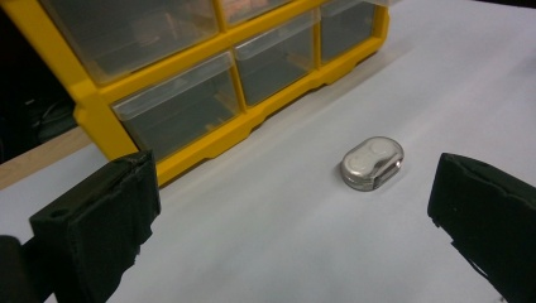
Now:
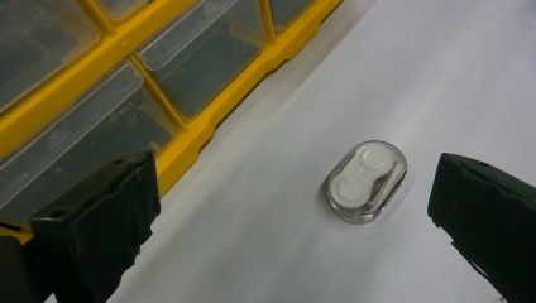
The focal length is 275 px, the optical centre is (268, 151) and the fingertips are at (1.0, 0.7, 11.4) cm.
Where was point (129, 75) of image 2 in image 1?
[226, 58]
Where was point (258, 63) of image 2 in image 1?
[304, 80]
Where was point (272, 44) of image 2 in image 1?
[317, 70]
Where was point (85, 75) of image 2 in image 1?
[203, 51]
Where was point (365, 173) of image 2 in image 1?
[371, 156]
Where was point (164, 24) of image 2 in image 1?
[254, 34]
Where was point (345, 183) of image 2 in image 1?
[355, 159]
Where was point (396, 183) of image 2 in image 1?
[392, 164]
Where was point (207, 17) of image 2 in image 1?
[279, 36]
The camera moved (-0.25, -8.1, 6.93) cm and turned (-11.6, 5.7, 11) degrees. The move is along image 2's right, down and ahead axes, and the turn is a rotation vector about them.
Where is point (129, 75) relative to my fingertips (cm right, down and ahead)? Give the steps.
Match in image 1: (226, 58)
Lens distortion: small
With the camera's turn undone = (226, 58) rotated by (11.6, -5.7, -11) degrees = (167, 2)
Parallax in y = 2 - 75 = -73 px
Pixels from centre = 2 - 151 = -149 px
Depth = (focal length * move down - pixels from centre * move ahead) / parallax = (275 * (-8.1) - (-149) * 6.93) / (-73) = (-2227.5 - (-1032.57)) / (-73) = -1194.93 / (-73) = 16.4 cm
Right of the camera = (x - centre x) * depth / focal length = (129 - 268) * 16.4 / 275 = -8.3 cm
Down from the camera = (y - centre y) * depth / focal length = (75 - 151) * 16.4 / 275 = -4.5 cm
From the fingertips = (right, down, depth) - fingertips = (-8.3, -4.5, 16.4) - (1.0, 0.7, 11.4) = (-9.3, -5.2, 5.0) cm
Between the fingers? no
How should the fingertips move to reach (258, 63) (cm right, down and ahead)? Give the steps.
Match in image 1: (304, 80)
Lens distortion: small
With the camera's turn undone = (304, 80) rotated by (11.6, -5.7, -11) degrees = (257, 14)
Parallax in y = 14 - 63 = -49 px
Pixels from centre = 14 - 151 = -137 px
Depth = (focal length * move down - pixels from centre * move ahead) / parallax = (275 * (-8.1) - (-137) * 6.93) / (-49) = (-2227.5 - (-949.41)) / (-49) = -1278.09 / (-49) = 26.1 cm
Right of the camera = (x - centre x) * depth / focal length = (258 - 268) * 26.1 / 275 = -0.9 cm
Down from the camera = (y - centre y) * depth / focal length = (63 - 151) * 26.1 / 275 = -8.4 cm
From the fingertips = (right, down, depth) - fingertips = (-0.9, -8.4, 26.1) - (1.0, 0.7, 11.4) = (-1.9, -9.1, 14.7) cm
Between the fingers? no
